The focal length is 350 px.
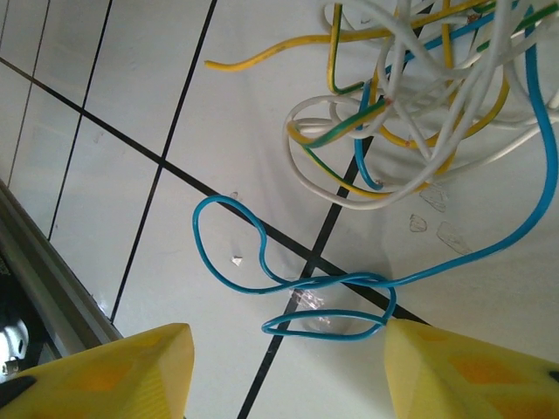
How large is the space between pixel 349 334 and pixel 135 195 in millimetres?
136

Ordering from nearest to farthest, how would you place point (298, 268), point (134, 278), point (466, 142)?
point (466, 142) < point (298, 268) < point (134, 278)

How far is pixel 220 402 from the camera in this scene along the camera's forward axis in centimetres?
14.4

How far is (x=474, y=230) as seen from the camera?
94 millimetres

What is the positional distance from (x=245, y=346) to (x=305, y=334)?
3.0 cm

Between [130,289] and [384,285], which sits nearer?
[384,285]

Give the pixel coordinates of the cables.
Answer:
(410, 105)

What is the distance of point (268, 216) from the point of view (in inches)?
5.32

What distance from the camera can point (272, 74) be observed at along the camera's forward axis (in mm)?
138

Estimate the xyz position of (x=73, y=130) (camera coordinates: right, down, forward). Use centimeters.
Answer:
(-14.2, -5.7, 23.7)

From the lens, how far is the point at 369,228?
0.111 m

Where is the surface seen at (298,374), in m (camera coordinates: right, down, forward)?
(0.007, 0.058, 0.123)

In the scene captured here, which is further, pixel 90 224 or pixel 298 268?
pixel 90 224

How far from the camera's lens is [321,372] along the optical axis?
0.118m

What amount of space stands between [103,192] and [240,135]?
113 mm

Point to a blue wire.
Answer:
(262, 261)

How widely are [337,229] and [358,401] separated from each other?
56 mm

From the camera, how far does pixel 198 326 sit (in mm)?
155

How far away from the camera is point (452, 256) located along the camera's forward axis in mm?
97
